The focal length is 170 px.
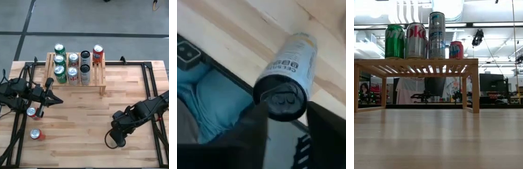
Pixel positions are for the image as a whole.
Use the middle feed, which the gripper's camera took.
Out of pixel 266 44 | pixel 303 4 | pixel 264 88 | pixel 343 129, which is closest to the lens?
pixel 343 129

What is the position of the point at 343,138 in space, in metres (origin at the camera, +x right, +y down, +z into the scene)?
(0.031, 0.020, 0.060)

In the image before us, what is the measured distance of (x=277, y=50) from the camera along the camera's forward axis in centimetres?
29.7

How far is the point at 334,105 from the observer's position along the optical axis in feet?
1.035

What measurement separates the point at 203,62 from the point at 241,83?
88 mm

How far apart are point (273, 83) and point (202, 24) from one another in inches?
9.41

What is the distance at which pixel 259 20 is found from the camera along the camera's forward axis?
11.02 inches

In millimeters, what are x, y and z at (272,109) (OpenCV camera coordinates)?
(11, 25, 166)

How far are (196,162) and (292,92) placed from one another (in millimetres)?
120

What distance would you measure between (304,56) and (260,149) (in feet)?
0.420

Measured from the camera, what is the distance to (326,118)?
0.077m

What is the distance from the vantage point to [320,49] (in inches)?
10.60

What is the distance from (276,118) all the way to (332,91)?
178mm

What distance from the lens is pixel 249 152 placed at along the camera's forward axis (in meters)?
0.058

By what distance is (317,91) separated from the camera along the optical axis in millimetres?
312

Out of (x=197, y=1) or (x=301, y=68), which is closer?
(x=301, y=68)

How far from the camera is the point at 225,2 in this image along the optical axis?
0.931 ft

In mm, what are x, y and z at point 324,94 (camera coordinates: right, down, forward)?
(121, 20, 310)

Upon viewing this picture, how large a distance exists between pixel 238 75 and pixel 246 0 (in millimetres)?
149

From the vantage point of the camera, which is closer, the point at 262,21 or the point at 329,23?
the point at 329,23

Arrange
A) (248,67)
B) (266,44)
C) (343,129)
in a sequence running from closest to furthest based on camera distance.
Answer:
(343,129) < (266,44) < (248,67)

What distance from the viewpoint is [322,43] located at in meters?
0.263

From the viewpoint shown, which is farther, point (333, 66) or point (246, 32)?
point (246, 32)
